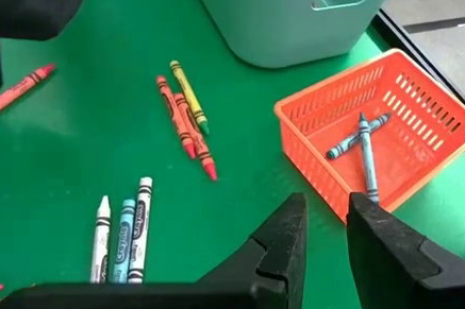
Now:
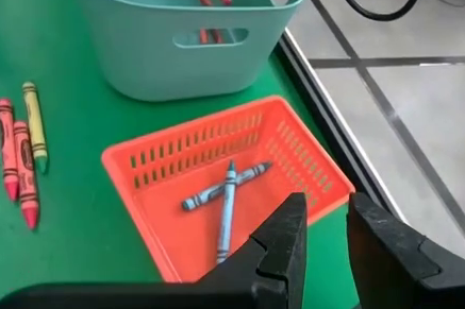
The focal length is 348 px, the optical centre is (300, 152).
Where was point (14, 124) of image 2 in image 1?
[175, 96]
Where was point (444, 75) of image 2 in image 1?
out of view
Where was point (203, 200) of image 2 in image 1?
[344, 148]
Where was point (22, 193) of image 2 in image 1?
[200, 152]
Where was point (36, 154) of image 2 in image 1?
[199, 120]
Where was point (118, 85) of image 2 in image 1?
[248, 55]
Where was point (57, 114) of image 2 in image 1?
[202, 85]
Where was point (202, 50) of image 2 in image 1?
[331, 11]
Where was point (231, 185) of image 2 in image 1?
[366, 133]
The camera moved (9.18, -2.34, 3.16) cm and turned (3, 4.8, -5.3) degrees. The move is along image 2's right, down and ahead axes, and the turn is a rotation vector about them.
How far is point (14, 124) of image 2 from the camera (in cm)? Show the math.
In image 1: (175, 96)
Lens distortion: small
Without the rotation = (175, 96) rotated by (-3, -4.8, 5.3) degrees = (147, 100)
Parallax in x = 147 - 14 = 133 px
Pixels from centre = 147 - 300 = -153 px
Depth = (focal length * move right - pixels from centre * move ahead) / parallax = (348 * 9.18 - (-153) * 3.16) / 133 = (3194.64 - (-483.48)) / 133 = 3678.12 / 133 = 27.7 cm
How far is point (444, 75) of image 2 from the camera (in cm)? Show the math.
In image 1: out of view, so can't triangulate
Depth ~ 222.8 cm
